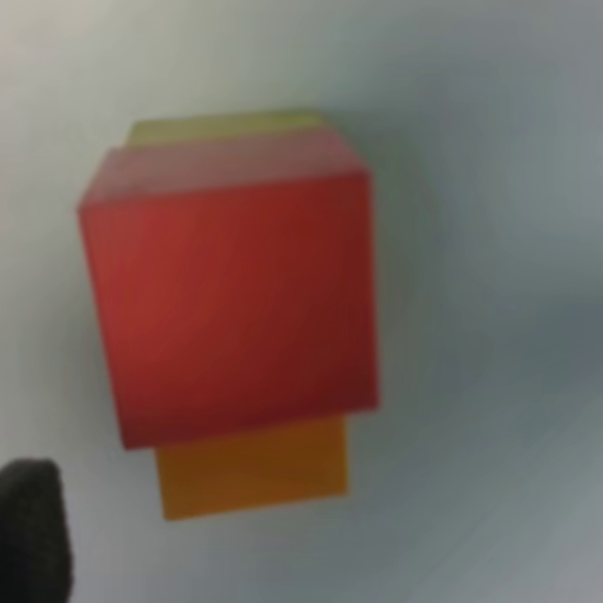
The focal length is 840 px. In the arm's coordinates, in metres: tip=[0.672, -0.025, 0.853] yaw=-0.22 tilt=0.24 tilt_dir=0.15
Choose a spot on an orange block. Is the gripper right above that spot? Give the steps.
Orange block: pixel (292, 463)
Spot straight below the gripper: (315, 416)
Gap right in the picture ≈ -0.001 m
Gap up in the picture ≈ -0.021 m
Picture right, in the arm's axes = (cos(yaw), sin(yaw)) = (cos(-0.22), sin(-0.22)) = (0.976, -0.218)
Picture up, in the arm's axes = (-sin(yaw), cos(yaw)) = (0.218, 0.976)
Move = gap right × picture right + gap up × picture up = -0.001 × (0.976, -0.218) + (-0.021) × (0.218, 0.976) = (-0.006, -0.020) m
New position = tip + move = (0.672, -0.025) + (-0.006, -0.020) = (0.666, -0.045) m
Distance to move = √((-0.006)² + (-0.020)²) = 0.021 m
Lined up (within 0.02 m)? 0.021 ≥ 0.02, so no
